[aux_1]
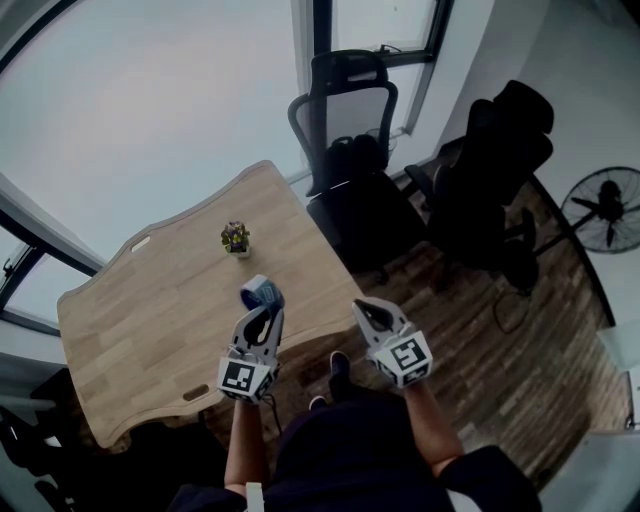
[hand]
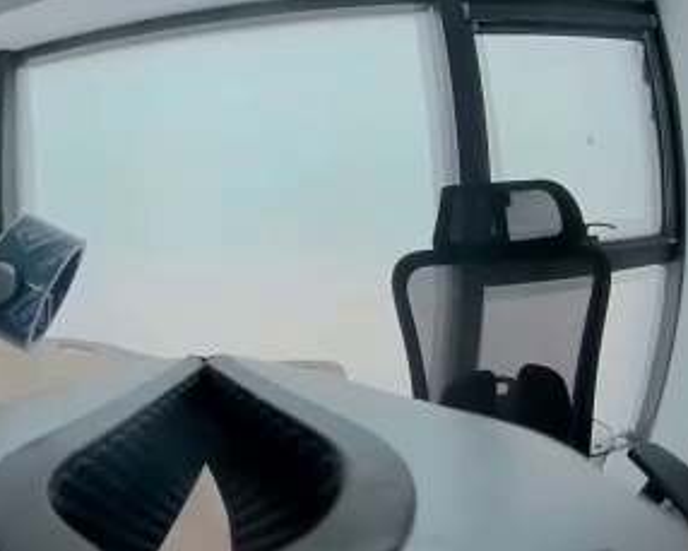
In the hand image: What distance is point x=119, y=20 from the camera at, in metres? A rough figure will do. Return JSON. {"result_m": 0.80}
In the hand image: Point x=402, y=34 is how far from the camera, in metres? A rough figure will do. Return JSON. {"result_m": 1.02}
